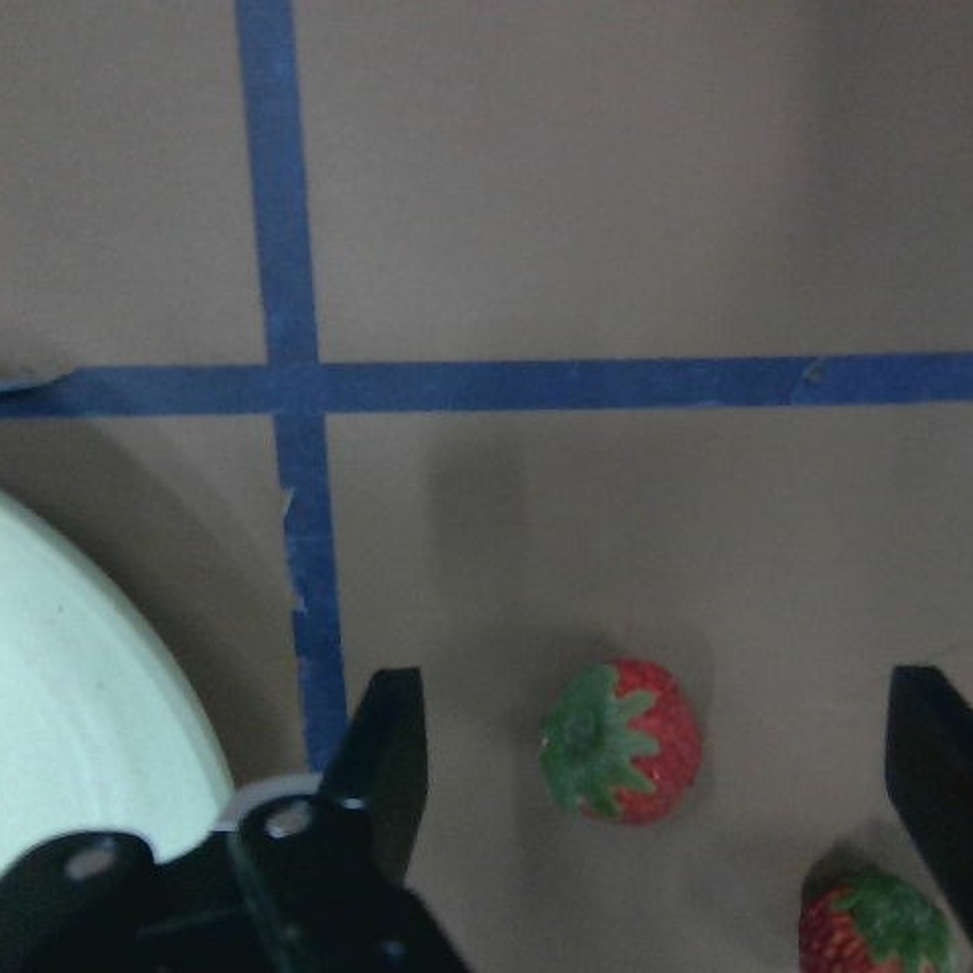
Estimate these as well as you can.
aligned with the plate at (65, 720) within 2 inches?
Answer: No
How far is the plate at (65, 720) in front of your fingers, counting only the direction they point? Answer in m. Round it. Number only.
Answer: 0.03
